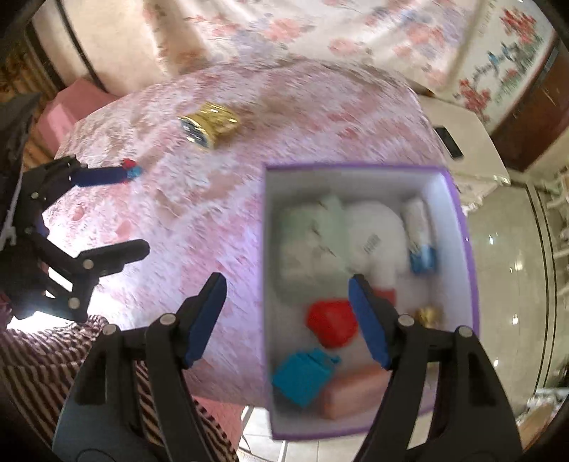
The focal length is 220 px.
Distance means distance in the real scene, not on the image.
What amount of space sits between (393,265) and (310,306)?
12.6 centimetres

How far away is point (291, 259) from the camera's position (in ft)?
0.86

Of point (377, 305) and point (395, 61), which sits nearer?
point (377, 305)

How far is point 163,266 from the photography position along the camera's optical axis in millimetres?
313

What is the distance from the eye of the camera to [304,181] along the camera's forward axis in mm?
258

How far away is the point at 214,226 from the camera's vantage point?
1.092 feet

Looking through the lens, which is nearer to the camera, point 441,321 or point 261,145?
point 441,321

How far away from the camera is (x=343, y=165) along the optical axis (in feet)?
0.76

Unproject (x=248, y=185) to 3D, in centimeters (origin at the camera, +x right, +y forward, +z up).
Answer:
(-6.2, 35.4, 6.4)

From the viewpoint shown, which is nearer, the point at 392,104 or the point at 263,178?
the point at 263,178

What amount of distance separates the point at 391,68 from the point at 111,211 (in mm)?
1035

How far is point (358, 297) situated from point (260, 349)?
9.09 inches

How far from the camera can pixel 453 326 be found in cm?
20.3

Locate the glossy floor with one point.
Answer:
(504, 256)

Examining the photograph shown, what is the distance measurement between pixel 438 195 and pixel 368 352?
0.785 feet

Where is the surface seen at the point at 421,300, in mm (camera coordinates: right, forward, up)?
(203, 269, -114)

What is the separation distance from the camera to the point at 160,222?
340 millimetres

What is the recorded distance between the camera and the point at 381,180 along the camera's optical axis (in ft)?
0.84
